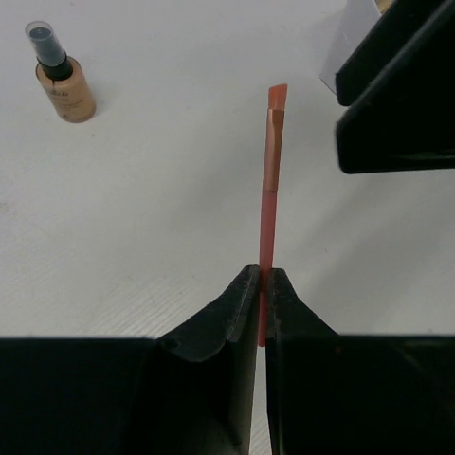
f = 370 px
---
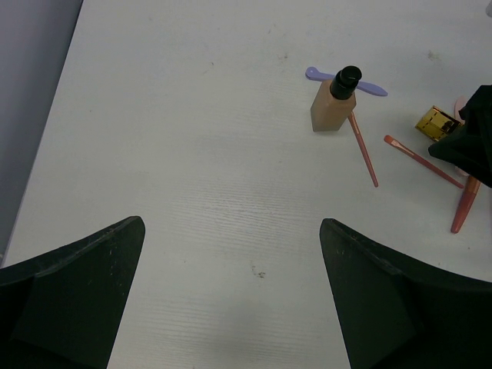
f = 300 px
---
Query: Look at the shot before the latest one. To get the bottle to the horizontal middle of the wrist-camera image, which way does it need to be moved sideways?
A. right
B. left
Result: A
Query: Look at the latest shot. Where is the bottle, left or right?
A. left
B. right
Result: B
